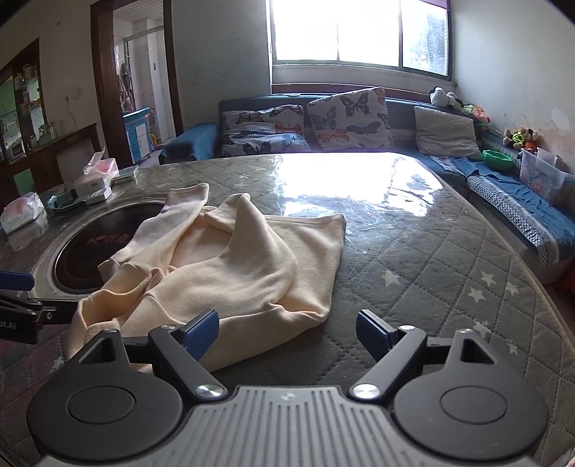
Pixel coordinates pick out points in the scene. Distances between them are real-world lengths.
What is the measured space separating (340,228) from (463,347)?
241mm

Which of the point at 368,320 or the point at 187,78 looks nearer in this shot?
the point at 368,320

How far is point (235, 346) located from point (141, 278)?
99 mm

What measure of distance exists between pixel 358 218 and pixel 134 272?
11.04 inches

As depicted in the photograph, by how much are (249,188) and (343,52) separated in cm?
275.1

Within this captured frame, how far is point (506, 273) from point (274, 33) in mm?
2975

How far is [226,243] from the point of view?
0.309 m

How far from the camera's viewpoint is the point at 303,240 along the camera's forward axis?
30.4 cm

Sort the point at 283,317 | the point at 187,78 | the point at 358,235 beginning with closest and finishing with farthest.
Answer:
the point at 283,317 < the point at 358,235 < the point at 187,78

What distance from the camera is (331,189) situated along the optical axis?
43.3 centimetres

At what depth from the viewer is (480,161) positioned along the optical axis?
162.4cm

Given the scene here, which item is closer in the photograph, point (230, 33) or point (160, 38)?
point (230, 33)

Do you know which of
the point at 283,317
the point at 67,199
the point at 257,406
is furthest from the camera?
the point at 67,199

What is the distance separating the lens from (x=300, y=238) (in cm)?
30.9

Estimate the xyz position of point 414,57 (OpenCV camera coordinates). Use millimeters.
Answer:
(1431, -2197, 2163)

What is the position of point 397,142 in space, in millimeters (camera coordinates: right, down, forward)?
(879, -878, 1892)

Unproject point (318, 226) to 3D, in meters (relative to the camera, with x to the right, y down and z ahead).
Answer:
(0.036, -0.030, 0.322)

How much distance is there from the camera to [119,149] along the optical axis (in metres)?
2.153

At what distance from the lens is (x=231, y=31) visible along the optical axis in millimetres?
1541

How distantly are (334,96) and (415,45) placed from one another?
1653 mm

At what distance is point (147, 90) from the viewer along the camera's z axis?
11.119 ft

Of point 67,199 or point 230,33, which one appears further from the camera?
point 230,33

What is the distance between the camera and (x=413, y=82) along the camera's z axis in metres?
2.231
